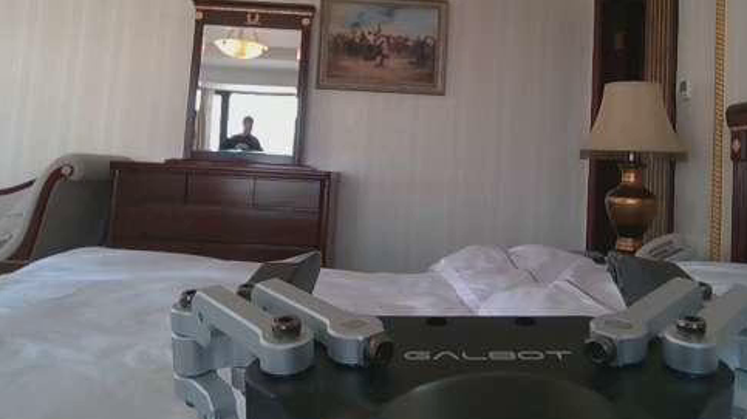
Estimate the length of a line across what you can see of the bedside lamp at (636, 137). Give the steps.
Actual span: about 57.1 cm
Edge pixels: (608, 215), (656, 84)
Span in the image = sqrt((656 - 608)^2 + (215 - 84)^2) = 140 px
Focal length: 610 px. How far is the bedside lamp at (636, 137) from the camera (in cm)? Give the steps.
Distance from the camera = focal length * actual span / span in the image = 610 * 57.1 / 140 = 248.8 cm
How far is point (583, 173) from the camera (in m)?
3.774
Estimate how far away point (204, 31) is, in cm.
364.8
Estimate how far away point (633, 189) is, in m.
2.448
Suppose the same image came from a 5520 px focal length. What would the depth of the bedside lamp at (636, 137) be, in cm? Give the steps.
Distance from the camera = focal length * actual span / span in the image = 5520 * 57.1 / 140 = 2251.4 cm
